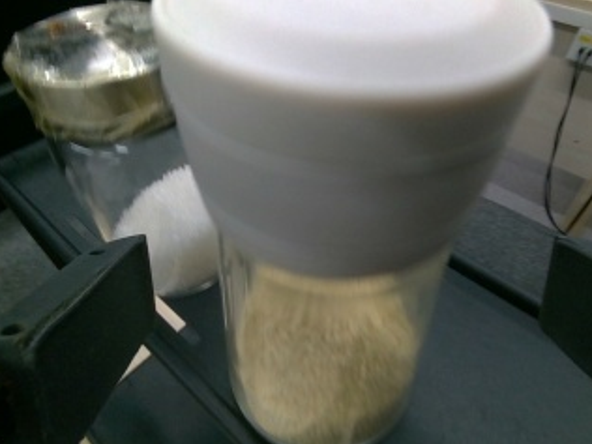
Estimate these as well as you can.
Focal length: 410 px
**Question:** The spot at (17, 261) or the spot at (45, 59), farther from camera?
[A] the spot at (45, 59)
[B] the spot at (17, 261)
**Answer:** B

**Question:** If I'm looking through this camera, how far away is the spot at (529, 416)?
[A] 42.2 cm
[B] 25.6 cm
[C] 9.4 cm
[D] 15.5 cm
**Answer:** D

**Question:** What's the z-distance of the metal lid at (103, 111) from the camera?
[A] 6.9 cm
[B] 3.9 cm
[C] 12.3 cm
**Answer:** C

